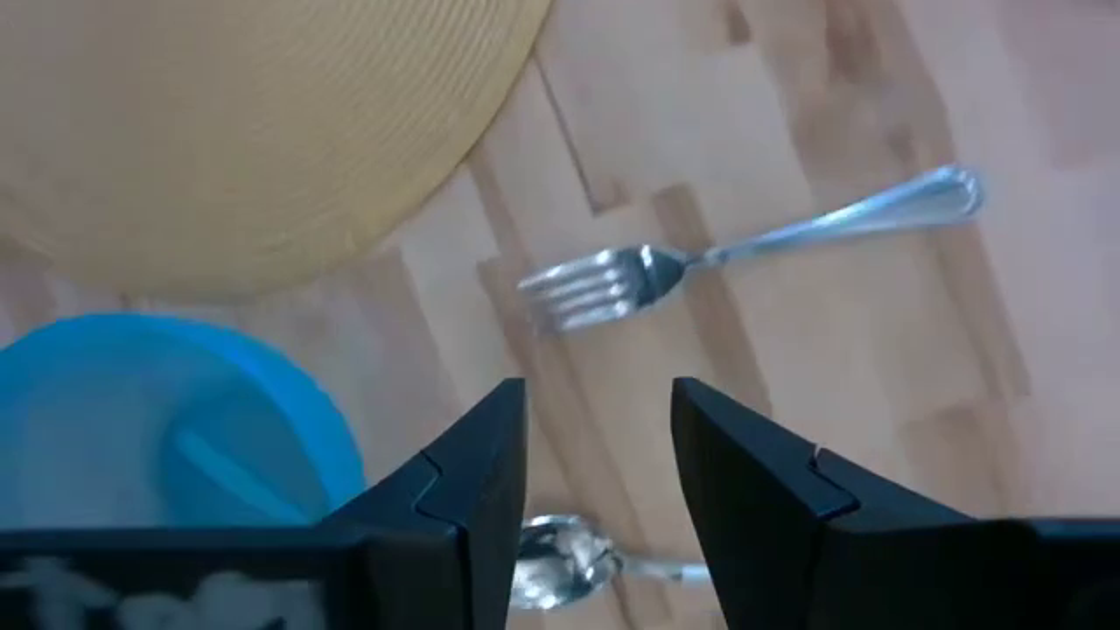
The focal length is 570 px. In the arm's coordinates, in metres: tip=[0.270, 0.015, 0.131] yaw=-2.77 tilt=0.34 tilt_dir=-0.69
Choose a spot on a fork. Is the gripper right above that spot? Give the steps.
Fork: pixel (588, 291)
Going straight down, the gripper lands at: (637, 332)
Offset right in the image ≈ -0.022 m
Offset up in the image ≈ 0.018 m
Image right, in the arm's axes = (cos(yaw), sin(yaw)) = (cos(-2.77), sin(-2.77)) = (-0.932, -0.363)
Image up, in the arm's axes = (-sin(yaw), cos(yaw)) = (0.363, -0.932)
Move = offset right × image right + offset up × image up = -0.022 × (-0.932, -0.363) + 0.018 × (0.363, -0.932) = (0.027, -0.009) m
Goal = tip + move = (0.270, 0.015) + (0.027, -0.009) = (0.297, 0.006) m
Length of the move = √(0.027² + (-0.009)²) = 0.028 m
Lined up (within 0.02 m)? 0.028 ≥ 0.02, so no
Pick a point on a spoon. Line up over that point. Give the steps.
Spoon: pixel (569, 559)
Going straight down, the gripper lands at: (637, 332)
Offset right in the image ≈ -0.028 m
Offset up in the image ≈ -0.101 m
Image right, in the arm's axes = (cos(yaw), sin(yaw)) = (cos(-2.77), sin(-2.77)) = (-0.932, -0.363)
Image up, in the arm's axes = (-sin(yaw), cos(yaw)) = (0.363, -0.932)
Move = offset right × image right + offset up × image up = -0.028 × (-0.932, -0.363) + (-0.101) × (0.363, -0.932) = (-0.011, 0.104) m
Goal = tip + move = (0.270, 0.015) + (-0.011, 0.104) = (0.259, 0.119) m
Length of the move = √((-0.011)² + 0.104²) = 0.105 m
Lined up before moving (within 0.02 m)? 0.105 ≥ 0.02, so no
